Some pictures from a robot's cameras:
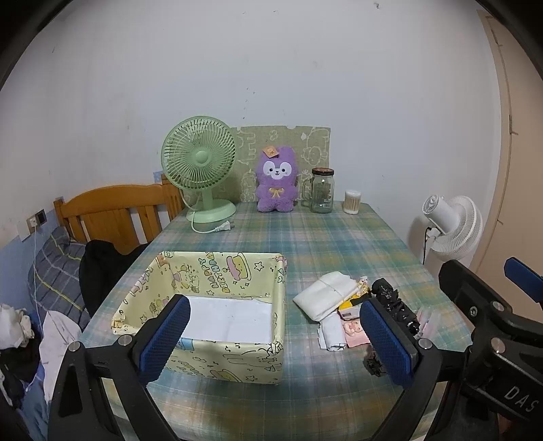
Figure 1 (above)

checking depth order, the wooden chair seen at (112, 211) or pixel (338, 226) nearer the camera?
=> pixel (338, 226)
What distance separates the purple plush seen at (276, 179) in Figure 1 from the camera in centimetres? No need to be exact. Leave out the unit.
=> 64
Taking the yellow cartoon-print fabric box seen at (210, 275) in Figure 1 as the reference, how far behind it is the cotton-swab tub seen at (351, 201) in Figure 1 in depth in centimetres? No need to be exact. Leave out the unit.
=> 34
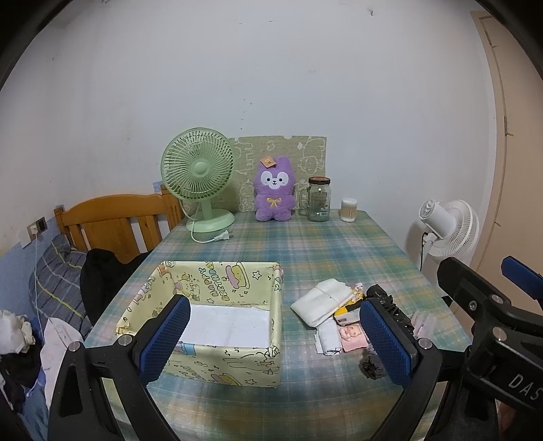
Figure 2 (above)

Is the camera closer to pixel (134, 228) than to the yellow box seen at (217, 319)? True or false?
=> False.
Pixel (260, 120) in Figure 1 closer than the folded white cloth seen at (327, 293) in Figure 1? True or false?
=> False.
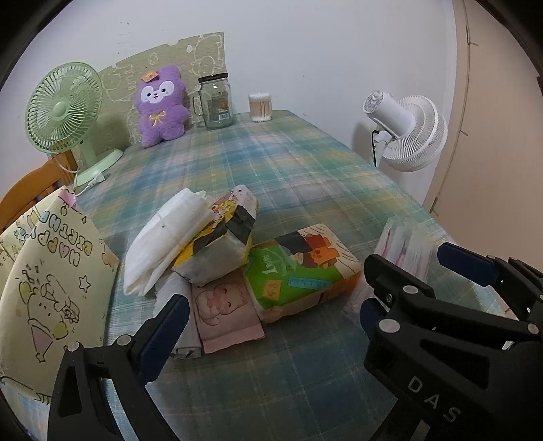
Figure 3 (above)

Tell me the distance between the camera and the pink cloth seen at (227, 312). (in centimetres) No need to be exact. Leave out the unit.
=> 12
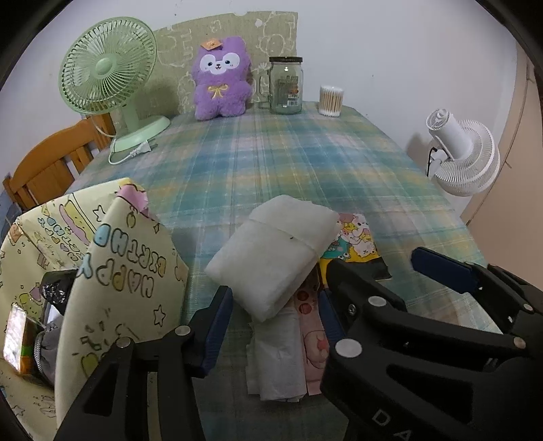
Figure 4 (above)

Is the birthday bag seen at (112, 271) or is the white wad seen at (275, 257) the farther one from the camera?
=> white wad
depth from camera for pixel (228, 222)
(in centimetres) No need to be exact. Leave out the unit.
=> 20
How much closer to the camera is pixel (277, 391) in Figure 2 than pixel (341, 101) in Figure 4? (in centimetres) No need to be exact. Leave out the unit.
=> 18
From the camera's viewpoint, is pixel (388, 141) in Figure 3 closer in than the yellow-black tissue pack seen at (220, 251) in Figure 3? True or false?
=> False.
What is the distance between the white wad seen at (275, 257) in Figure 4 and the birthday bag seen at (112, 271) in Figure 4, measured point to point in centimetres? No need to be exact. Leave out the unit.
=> 9
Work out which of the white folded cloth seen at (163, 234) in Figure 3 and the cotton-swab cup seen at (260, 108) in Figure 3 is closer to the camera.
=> white folded cloth
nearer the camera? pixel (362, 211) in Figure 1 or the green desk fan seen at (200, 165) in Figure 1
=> green desk fan seen at (200, 165) in Figure 1
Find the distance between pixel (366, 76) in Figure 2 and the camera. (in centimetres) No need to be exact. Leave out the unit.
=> 55
